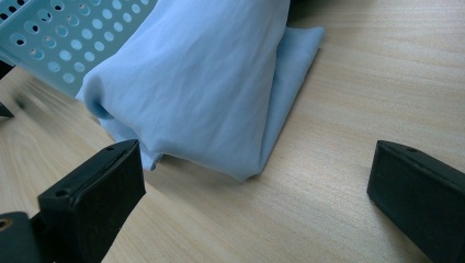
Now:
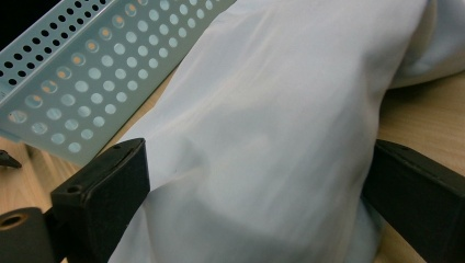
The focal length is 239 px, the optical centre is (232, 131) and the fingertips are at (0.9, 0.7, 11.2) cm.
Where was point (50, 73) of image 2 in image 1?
[46, 2]
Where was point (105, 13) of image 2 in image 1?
out of view
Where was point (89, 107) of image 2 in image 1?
[80, 42]
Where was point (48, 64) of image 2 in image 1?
out of view
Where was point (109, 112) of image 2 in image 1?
[98, 49]
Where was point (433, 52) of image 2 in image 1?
out of view
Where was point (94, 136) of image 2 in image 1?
[86, 70]
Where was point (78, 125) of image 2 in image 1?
[71, 57]
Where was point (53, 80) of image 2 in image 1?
[48, 9]
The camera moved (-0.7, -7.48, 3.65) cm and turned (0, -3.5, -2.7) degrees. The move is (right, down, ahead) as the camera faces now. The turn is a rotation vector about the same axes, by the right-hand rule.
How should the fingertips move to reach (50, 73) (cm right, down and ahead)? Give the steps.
Same point in image 1: (46, 2)
Lens distortion: small
Corrected for the turn = (46, 2) rotated by (0, 3.5, 2.7) degrees = (74, 0)
Shift in y = 0 - 73 = -73 px
Pixels from centre = 0 - 131 = -131 px
Depth = (focal length * move down - pixels from centre * move ahead) / shift = (239 * (-7.48) - (-131) * 3.65) / (-73) = (-1787.72 - (-478.15)) / (-73) = -1309.57 / (-73) = 17.9 cm
Right of the camera = (x - centre x) * depth / focal length = (50 - 232) * 17.9 / 239 = -13.6 cm
Down from the camera = (y - centre y) * depth / focal length = (73 - 131) * 17.9 / 239 = -4.3 cm
Offset = (right, down, depth) - fingertips = (-13.6, -4.3, 17.9) - (0.9, 0.7, 11.2) = (-14.5, -5.0, 6.7) cm
If I closed now, would that point be between the fingertips? no
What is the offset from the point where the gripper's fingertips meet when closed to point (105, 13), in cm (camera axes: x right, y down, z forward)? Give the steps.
Same point in image 1: out of view, so can't triangulate
Depth by eye: about 18.8 cm
Right of the camera = (x - centre x) * depth / focal length = (105 - 232) * 18.8 / 239 = -10.0 cm
Down from the camera = (y - centre y) * depth / focal length = (13 - 131) * 18.8 / 239 = -9.3 cm
Offset = (right, down, depth) - fingertips = (-10.0, -9.3, 18.8) - (0.9, 0.7, 11.2) = (-10.9, -10.0, 7.6) cm
If I closed now, would that point be between the fingertips? no
